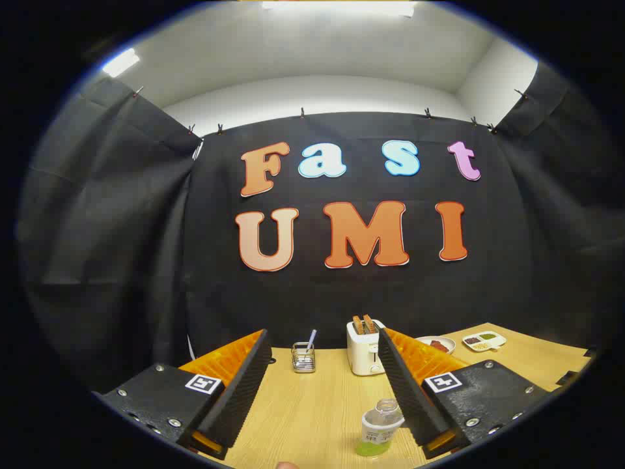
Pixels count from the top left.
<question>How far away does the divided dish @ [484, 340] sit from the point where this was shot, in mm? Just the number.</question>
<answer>502</answer>
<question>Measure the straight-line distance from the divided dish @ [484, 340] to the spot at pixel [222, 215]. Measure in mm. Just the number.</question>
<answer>1293</answer>
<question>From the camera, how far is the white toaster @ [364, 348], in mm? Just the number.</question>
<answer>494</answer>
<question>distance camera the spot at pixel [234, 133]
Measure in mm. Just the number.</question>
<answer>1099</answer>
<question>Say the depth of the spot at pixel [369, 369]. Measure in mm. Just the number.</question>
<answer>477</answer>
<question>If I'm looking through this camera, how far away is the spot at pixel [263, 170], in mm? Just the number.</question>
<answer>996</answer>
